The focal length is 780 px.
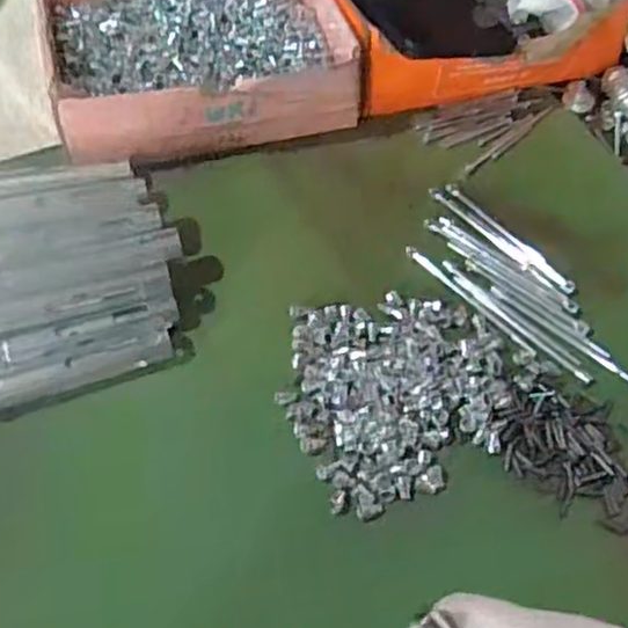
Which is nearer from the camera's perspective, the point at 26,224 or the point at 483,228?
the point at 26,224

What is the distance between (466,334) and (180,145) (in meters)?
0.20

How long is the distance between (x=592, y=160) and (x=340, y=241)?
0.17 m

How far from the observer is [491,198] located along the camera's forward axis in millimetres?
453

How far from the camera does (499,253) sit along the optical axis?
16.82 inches

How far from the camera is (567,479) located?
35.3cm

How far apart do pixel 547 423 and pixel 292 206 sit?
0.19m

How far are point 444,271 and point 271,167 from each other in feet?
0.41

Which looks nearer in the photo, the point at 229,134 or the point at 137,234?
the point at 137,234

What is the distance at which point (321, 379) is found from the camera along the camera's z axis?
37.7 cm

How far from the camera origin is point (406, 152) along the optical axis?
47.2cm

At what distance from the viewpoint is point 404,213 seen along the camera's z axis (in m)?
0.44

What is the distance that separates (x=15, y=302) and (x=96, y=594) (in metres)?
0.14

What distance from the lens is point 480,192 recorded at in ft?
1.49

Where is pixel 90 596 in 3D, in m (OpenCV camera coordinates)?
(-0.102, 0.129, 0.368)

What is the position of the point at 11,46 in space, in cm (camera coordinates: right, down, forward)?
(-20.2, -17.9, 52.5)

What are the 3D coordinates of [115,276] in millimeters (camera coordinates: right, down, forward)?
(-98, -19, 391)

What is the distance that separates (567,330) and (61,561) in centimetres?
26.9

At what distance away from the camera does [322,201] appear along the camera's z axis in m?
0.45

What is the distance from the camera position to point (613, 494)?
34.7cm

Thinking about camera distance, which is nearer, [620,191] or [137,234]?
[137,234]
